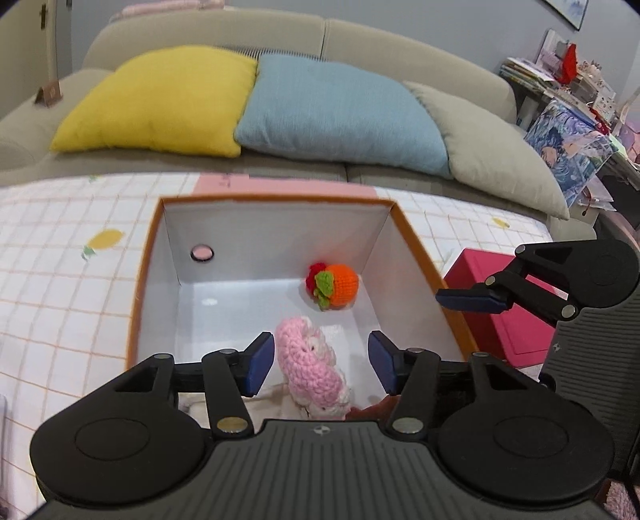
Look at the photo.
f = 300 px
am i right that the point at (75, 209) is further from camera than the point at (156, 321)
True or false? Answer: True.
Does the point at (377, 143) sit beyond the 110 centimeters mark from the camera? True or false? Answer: False.
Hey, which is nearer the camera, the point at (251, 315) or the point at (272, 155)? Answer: That's the point at (251, 315).
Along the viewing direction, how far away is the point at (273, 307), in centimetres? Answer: The depth is 29.9 centimeters.
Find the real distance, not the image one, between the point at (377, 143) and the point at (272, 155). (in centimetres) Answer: About 18.9 centimeters, straight-line.
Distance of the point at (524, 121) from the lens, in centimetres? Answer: Somewhere near 111.2 centimeters.
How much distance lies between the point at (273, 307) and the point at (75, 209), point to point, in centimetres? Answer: Around 34.9 centimeters.
